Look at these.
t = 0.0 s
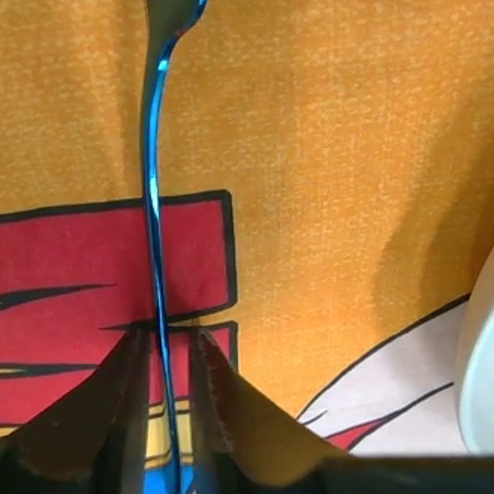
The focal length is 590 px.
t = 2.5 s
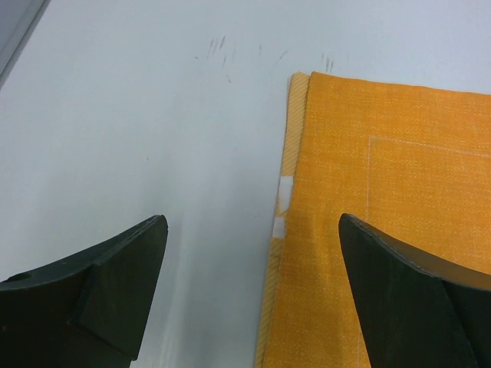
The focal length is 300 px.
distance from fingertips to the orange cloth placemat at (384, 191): 9 cm
